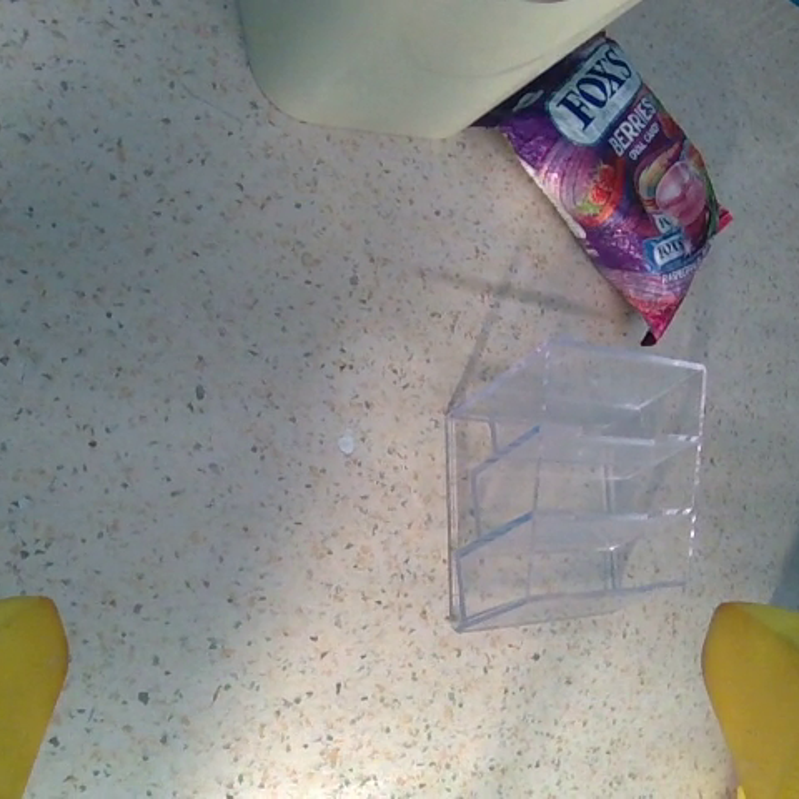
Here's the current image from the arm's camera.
the purple snack packet in-plane end effector correction: 12.6cm to the right, 2.2cm up.
axial distance tip to the purple snack packet: 28.7cm.
